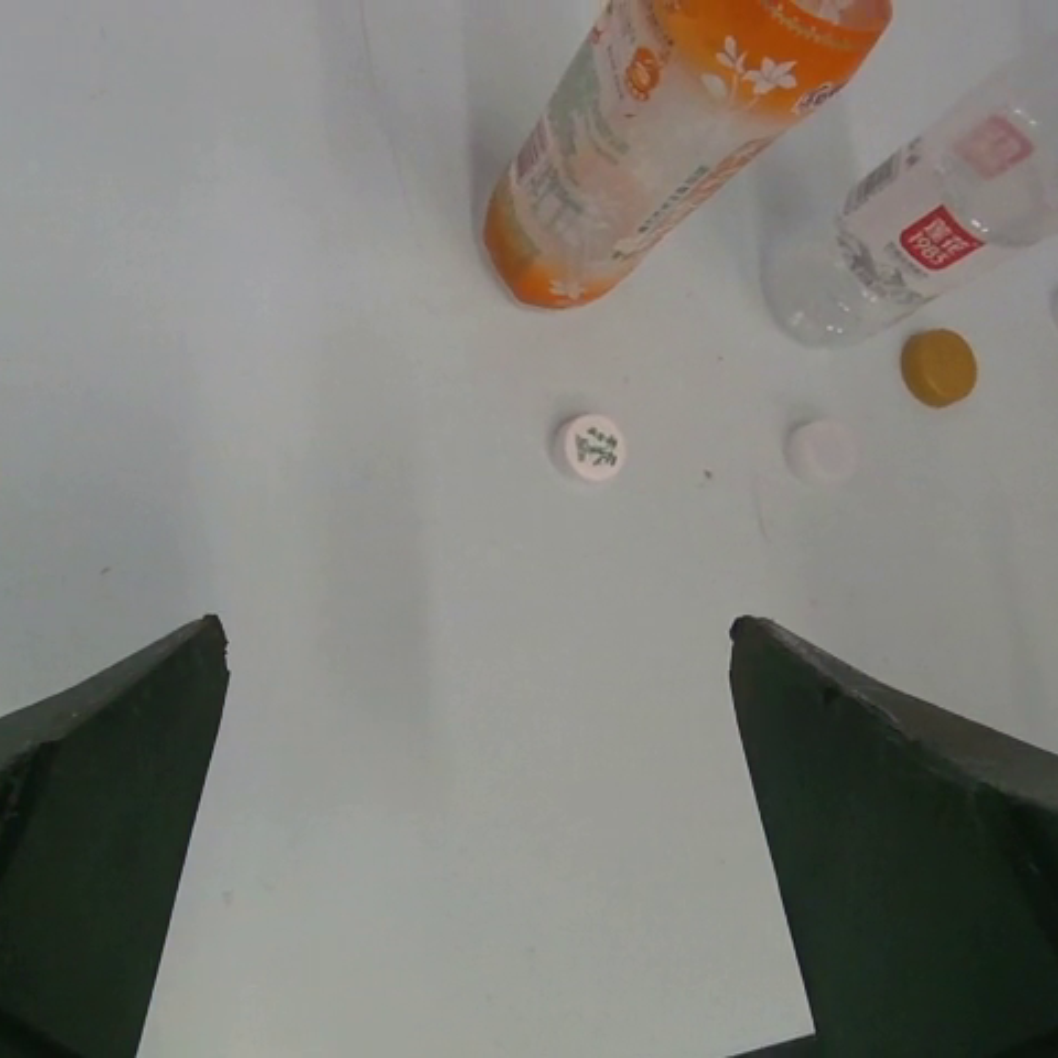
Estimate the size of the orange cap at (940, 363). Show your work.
True size ≈ 4.1 cm
Edge pixels: (940, 329), (940, 406)
Apparent size = 406 - 329 = 77 px
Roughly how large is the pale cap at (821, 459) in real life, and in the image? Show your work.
True size ≈ 3.1 cm
Edge pixels: (821, 419), (821, 483)
Apparent size = 483 - 419 = 64 px
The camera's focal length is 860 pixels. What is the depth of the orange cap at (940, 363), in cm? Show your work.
Depth = focal length · true size / apparent size = 860 · 4.1 / 77 = 45.8 cm
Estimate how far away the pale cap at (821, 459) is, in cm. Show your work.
Depth = focal length · true size / apparent size = 860 · 3.1 / 64 = 41.7 cm
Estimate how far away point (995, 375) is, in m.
0.464
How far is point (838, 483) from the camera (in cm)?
41.6
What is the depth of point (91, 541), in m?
0.305
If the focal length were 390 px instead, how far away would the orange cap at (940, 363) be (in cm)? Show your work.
Depth = focal length · true size / apparent size = 390 · 4.1 / 77 = 20.8 cm
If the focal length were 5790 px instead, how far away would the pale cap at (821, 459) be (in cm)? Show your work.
Depth = focal length · true size / apparent size = 5790 · 3.1 / 64 = 280.5 cm
